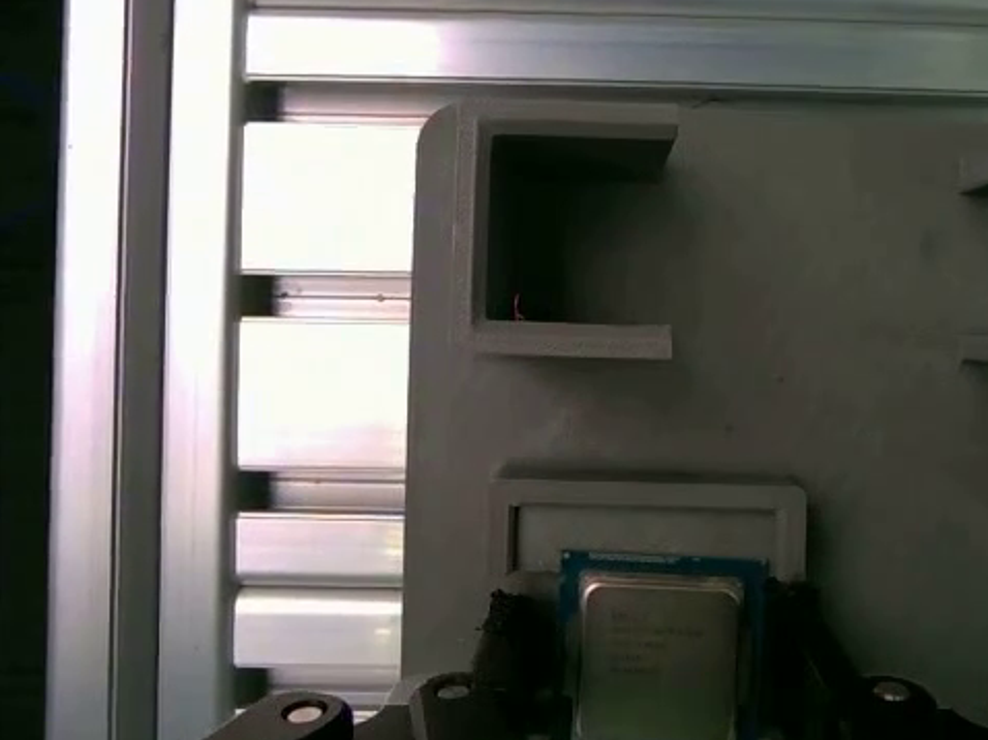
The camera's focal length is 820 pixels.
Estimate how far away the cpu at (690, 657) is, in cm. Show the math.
Real size ≈ 3.6 cm
Endpoints: (563, 650), (763, 661)
Apparent size = √((763 - 563)² + (661 - 650)²) = 200 px
Distance from the camera = focal length · real size / apparent size = 820 · 3.6 / 200 = 14.8 cm
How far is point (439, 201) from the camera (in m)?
0.162
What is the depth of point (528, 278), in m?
0.161
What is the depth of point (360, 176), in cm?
16.8
